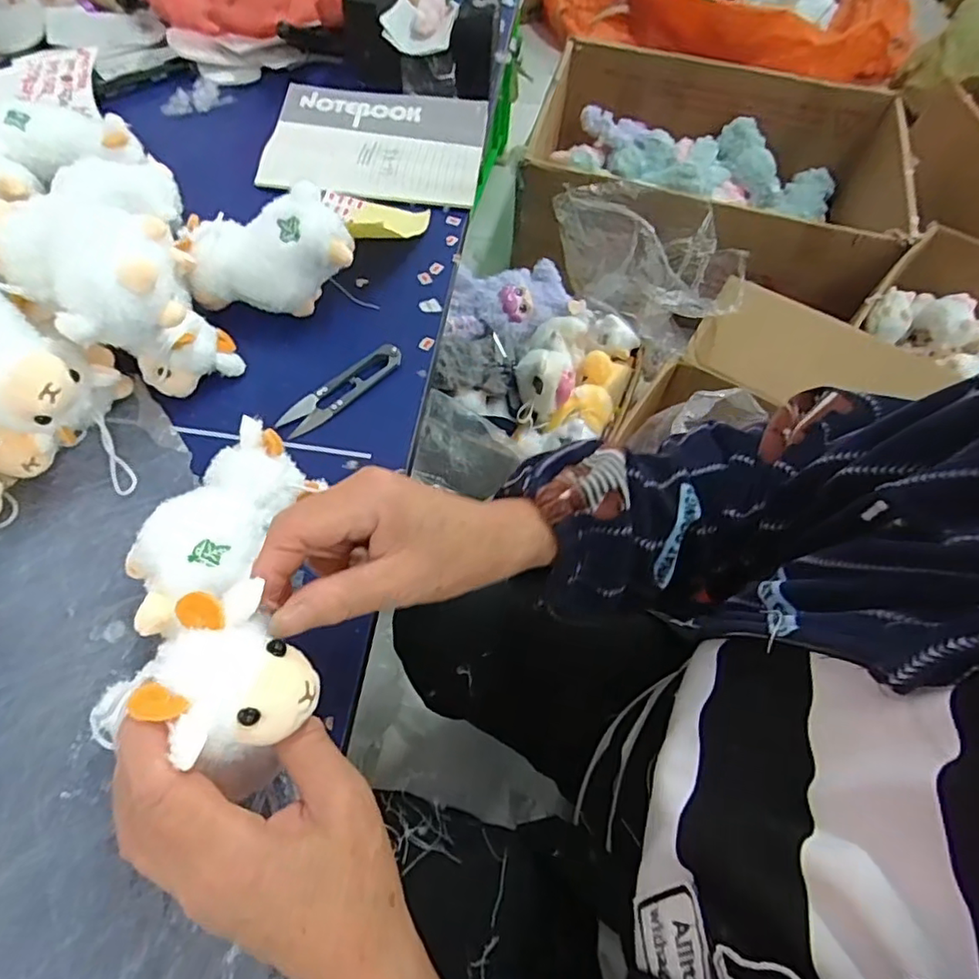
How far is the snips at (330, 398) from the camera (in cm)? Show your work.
Edge pixels: (277, 429), (399, 349)
Actual span ≈ 10.7 cm
Apparent span = √((399 − 277)² + (429 − 349)²) = 146 px
Focal length ≈ 580 px
Distance from the camera = focal length × actual span ÷ apparent span = 580 × 10.7 ÷ 146 = 42.5 cm
